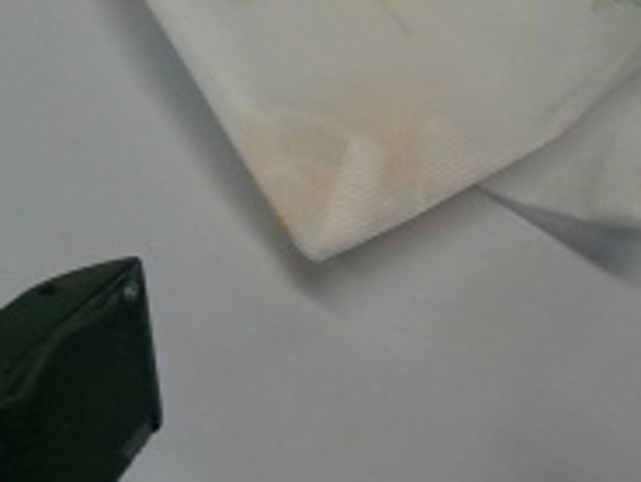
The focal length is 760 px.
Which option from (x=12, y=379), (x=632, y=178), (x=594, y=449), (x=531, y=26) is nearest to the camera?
(x=12, y=379)

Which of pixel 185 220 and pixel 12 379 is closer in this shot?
pixel 12 379

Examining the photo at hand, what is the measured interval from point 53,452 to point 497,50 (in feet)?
0.558

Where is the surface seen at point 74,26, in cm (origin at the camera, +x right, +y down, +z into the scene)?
(-7.4, -6.7, 25.0)

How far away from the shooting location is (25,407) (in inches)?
2.75

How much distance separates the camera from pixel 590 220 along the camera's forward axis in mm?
172

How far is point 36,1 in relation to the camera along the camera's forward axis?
0.261m

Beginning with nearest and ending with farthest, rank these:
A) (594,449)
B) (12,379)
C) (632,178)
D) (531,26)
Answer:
(12,379), (594,449), (632,178), (531,26)

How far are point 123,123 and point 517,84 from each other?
4.30 inches

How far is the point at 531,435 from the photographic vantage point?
0.148m

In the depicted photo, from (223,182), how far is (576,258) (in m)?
0.091

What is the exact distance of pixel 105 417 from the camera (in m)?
0.082

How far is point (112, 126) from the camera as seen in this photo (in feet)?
0.723

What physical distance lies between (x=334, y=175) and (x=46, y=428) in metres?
0.126

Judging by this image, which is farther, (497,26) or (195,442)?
(497,26)

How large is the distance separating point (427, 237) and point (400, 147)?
0.028 meters

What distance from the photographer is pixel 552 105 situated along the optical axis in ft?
0.627

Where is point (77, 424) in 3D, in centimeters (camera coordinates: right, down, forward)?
(-2.3, 1.8, 7.7)

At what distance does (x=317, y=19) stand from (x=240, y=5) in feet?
0.075

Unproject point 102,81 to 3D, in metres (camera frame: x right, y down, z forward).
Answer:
(-0.061, -0.046, 0.232)

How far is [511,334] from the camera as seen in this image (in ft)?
0.527

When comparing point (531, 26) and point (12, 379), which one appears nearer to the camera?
point (12, 379)

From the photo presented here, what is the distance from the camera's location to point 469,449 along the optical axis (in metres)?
0.149
